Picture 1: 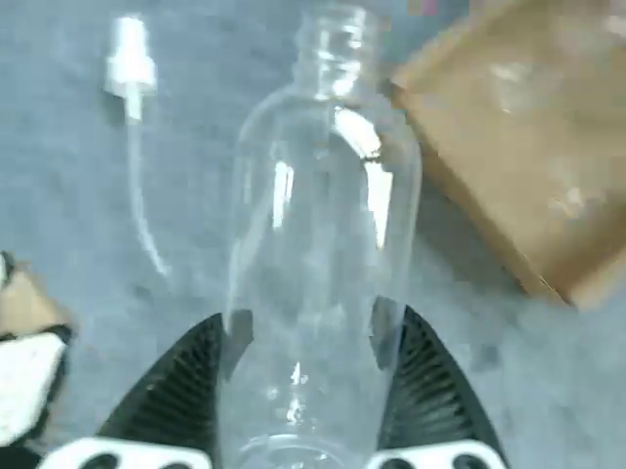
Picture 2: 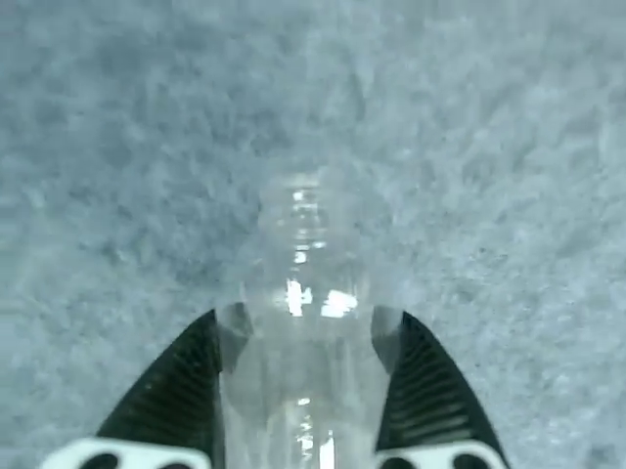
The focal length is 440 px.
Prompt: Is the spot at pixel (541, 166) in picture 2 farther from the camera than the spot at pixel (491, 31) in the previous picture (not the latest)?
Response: no

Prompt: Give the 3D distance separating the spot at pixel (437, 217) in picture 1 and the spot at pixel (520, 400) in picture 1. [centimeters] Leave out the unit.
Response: 11.4

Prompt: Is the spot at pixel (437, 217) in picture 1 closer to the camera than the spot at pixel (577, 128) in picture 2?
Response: no

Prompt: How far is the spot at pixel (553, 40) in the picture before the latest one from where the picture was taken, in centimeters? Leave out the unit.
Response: 26.0

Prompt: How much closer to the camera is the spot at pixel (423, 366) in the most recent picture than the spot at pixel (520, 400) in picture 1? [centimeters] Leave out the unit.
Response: 15.7

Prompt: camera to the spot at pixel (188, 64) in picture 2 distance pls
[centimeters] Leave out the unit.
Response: 11.1

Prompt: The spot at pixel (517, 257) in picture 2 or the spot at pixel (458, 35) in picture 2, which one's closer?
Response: spot at pixel (458, 35) in picture 2

